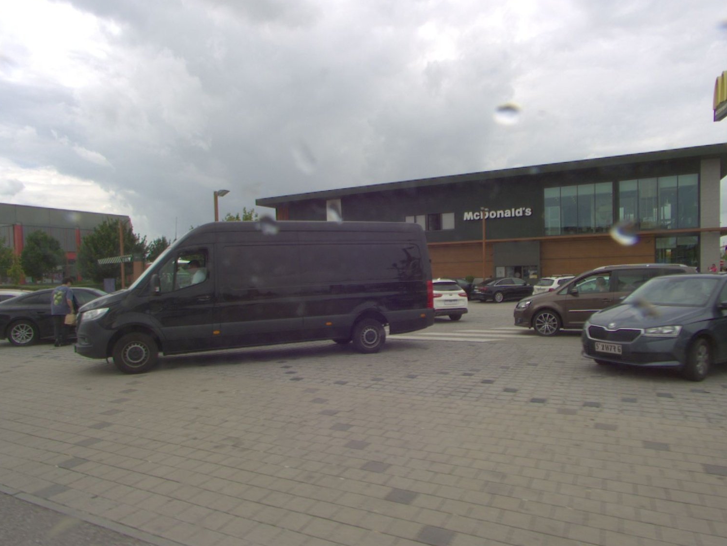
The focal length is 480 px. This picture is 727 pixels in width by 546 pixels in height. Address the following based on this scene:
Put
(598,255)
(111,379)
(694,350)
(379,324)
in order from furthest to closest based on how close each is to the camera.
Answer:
(598,255) > (379,324) > (111,379) > (694,350)

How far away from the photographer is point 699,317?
655cm

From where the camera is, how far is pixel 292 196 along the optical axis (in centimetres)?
4705

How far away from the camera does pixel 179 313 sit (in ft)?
27.4

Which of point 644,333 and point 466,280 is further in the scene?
point 466,280

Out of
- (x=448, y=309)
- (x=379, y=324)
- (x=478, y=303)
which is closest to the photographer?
(x=379, y=324)

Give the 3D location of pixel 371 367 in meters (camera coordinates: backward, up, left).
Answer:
(-8.02, -1.54, -0.13)

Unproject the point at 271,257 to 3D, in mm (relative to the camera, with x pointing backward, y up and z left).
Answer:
(-8963, 281, 1725)

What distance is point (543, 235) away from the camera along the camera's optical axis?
37951 millimetres

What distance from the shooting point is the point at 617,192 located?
3546cm

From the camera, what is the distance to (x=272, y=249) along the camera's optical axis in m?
9.02

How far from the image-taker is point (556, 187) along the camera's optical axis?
3747 cm

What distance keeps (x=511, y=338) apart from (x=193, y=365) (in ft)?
23.7

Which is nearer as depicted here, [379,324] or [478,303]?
[379,324]

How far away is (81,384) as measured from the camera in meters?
7.31

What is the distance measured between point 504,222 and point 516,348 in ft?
102

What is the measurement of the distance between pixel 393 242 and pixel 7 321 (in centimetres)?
1020

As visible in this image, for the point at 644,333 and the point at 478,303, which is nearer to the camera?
the point at 644,333

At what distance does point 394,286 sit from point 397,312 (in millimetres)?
520

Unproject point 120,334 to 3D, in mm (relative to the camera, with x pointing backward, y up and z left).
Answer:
(-8384, -1048, 4280)

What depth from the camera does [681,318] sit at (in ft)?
20.9

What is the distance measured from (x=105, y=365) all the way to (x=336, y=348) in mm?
4497

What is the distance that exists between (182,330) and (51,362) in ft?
10.6
